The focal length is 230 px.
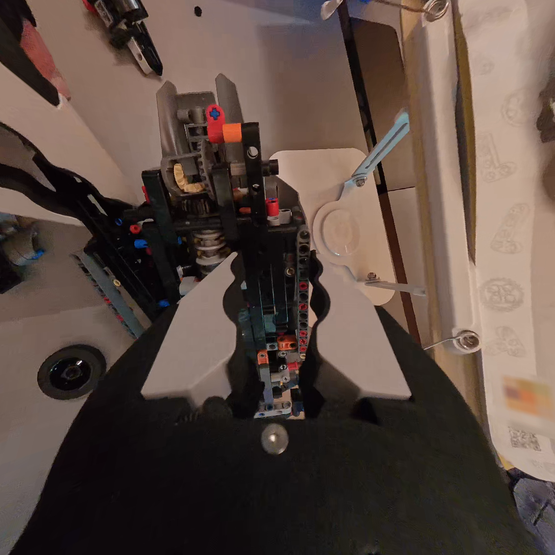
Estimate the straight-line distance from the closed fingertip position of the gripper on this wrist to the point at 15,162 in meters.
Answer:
0.238

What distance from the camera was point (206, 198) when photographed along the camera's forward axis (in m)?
0.126

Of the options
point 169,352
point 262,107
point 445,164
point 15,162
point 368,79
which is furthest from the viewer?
point 368,79

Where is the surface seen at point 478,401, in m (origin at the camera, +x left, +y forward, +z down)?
(-0.128, 0.148, 0.079)

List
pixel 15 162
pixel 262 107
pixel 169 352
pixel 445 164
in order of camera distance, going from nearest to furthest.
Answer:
pixel 169 352
pixel 445 164
pixel 15 162
pixel 262 107

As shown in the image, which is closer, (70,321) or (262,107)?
(70,321)

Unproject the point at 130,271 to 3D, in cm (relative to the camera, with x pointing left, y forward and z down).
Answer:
(9.1, 14.5, -0.4)

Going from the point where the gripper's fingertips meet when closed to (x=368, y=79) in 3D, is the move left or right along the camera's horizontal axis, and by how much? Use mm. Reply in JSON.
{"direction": "right", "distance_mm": 136}

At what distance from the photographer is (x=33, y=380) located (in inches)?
7.66

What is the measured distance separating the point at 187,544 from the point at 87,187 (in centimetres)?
16.1

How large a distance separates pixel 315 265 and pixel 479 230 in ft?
0.313

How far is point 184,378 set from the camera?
0.214 ft

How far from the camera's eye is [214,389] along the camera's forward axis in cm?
6.6

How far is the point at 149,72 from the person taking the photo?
0.761 feet

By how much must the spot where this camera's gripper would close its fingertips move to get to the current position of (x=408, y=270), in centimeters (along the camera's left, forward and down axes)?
(-20.6, 21.6, 0.4)

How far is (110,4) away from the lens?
20.3cm

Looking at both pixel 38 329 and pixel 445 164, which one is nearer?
pixel 445 164

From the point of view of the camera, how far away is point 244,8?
10.90 inches

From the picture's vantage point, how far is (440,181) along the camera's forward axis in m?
0.135

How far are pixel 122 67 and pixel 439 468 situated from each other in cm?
35.4

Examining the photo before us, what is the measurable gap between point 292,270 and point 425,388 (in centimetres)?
8.9

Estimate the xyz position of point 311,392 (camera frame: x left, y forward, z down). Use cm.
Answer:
(-3.0, 20.4, 10.1)

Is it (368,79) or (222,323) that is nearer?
(222,323)

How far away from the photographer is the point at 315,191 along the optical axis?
304 millimetres

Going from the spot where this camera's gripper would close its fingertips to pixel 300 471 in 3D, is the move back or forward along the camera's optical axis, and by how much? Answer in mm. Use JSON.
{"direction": "back", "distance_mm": 108}

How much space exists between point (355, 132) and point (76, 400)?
1.477 feet

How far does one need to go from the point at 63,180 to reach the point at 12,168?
0.73 inches
